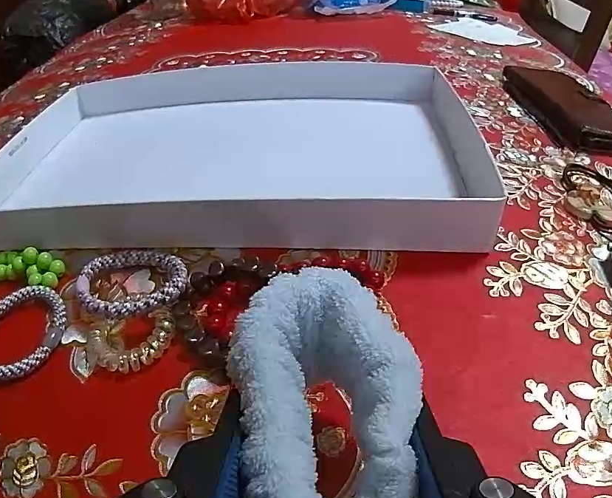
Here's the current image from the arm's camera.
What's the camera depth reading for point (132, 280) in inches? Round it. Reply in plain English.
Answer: The camera is 9 in from point (132, 280).
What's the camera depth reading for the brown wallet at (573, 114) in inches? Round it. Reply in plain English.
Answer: The camera is 13 in from the brown wallet at (573, 114).
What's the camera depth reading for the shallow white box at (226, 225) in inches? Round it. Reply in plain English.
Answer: The camera is 9 in from the shallow white box at (226, 225).
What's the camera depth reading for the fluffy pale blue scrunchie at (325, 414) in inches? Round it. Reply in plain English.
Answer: The camera is 6 in from the fluffy pale blue scrunchie at (325, 414).
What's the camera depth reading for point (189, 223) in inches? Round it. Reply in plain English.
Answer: The camera is 9 in from point (189, 223).
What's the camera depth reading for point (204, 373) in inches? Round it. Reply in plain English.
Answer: The camera is 7 in from point (204, 373).
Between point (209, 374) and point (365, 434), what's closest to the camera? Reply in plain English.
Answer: That's point (365, 434).
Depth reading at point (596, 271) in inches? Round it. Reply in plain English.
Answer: Depth: 8 in.
